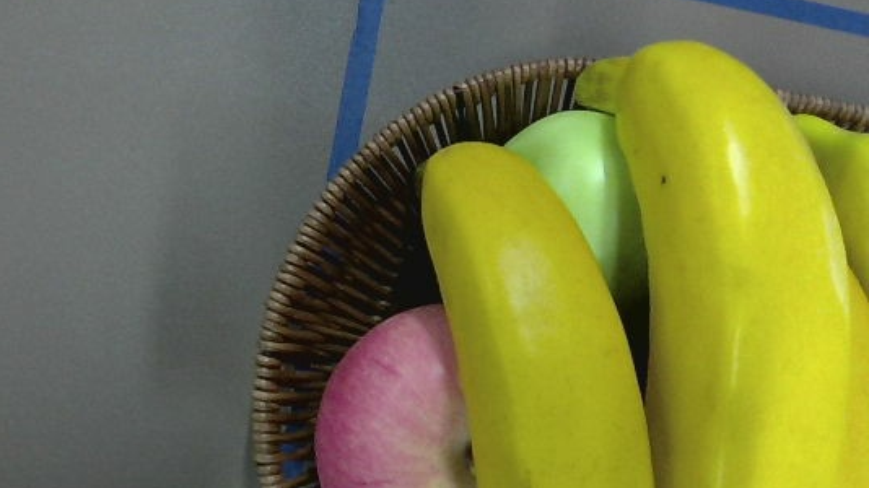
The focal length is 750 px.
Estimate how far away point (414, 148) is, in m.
0.256
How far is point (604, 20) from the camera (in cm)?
30.6
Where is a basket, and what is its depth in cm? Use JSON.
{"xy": [357, 267], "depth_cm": 26.5}
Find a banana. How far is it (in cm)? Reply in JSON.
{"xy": [549, 384], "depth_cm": 17.2}
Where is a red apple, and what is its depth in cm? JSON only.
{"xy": [393, 443], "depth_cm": 20.4}
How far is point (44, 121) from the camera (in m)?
0.283
